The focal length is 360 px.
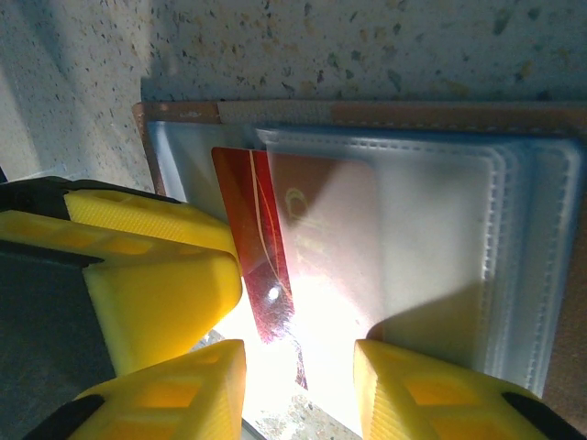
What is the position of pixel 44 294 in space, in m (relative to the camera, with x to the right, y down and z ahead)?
(-0.054, 0.015, 0.076)

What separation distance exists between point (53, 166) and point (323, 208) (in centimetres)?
29.5

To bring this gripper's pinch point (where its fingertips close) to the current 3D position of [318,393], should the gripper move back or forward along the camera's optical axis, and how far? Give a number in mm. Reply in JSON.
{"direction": "forward", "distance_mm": 31}

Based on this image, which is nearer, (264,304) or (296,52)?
(296,52)

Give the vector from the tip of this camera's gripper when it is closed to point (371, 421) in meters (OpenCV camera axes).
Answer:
(0.015, 0.007, -0.018)

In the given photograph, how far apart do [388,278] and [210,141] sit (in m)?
0.072

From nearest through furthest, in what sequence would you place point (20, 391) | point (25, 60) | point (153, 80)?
1. point (20, 391)
2. point (153, 80)
3. point (25, 60)

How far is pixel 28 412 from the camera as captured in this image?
0.084m

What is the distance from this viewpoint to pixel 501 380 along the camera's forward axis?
0.217 ft

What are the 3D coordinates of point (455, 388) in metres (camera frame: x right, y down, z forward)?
(0.030, 0.031, 0.066)

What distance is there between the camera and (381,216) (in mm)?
71

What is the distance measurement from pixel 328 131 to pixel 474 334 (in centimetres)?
4.9

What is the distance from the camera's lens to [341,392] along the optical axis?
111 millimetres

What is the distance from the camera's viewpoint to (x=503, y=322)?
6.3 cm

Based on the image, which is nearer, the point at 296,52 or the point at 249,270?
the point at 296,52

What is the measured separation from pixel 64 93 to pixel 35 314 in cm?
17.0

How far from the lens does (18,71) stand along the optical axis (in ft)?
0.798

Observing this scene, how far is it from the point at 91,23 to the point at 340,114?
0.415ft

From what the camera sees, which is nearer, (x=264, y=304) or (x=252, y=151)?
(x=252, y=151)

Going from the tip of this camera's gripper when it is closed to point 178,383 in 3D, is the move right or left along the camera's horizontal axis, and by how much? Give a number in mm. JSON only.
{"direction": "left", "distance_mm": 24}

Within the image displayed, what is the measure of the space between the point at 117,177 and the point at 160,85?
3.48 inches

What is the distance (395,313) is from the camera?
8.0cm

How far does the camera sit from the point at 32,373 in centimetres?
8.1

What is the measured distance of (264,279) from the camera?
0.377 ft

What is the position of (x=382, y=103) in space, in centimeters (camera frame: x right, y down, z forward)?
(1.8, -2.4, 7.2)

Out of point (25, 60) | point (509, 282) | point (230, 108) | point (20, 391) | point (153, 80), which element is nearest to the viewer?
point (509, 282)

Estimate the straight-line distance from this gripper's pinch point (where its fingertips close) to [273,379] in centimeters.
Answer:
8.3
